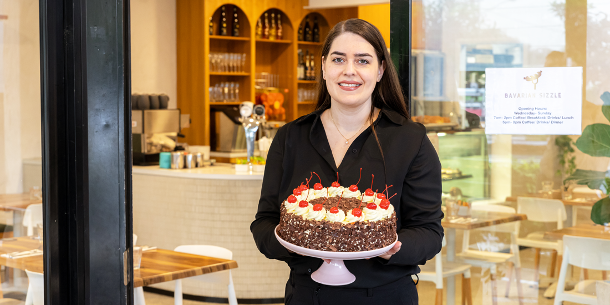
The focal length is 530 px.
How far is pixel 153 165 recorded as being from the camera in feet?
16.4

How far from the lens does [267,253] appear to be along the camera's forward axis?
1506mm

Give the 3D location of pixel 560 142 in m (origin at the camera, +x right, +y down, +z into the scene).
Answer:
(0.90, -0.03, 1.85)

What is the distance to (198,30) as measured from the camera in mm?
6387

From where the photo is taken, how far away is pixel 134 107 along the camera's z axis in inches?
210

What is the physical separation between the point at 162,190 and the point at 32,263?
2992mm

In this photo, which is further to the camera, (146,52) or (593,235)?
(146,52)

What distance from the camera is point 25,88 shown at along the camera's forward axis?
59.4 inches

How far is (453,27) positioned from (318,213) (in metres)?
1.05

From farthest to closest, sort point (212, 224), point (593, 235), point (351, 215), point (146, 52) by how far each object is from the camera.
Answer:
point (146, 52)
point (212, 224)
point (593, 235)
point (351, 215)

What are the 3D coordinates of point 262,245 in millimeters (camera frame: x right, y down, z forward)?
(-122, 269, 1517)

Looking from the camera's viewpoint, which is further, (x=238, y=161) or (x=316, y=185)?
(x=238, y=161)

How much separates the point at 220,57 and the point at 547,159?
17.2 feet

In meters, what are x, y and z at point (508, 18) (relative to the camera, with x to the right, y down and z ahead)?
(0.74, -0.49, 1.91)

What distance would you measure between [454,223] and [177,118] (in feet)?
12.7

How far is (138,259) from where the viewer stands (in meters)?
2.45

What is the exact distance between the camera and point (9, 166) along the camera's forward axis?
1.49 meters

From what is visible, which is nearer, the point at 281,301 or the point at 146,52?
the point at 281,301

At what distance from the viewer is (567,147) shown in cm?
184

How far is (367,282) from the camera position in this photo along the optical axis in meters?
1.45

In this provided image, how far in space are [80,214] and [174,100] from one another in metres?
5.36

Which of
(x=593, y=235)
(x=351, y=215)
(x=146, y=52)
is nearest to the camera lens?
(x=351, y=215)

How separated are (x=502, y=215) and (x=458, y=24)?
75cm
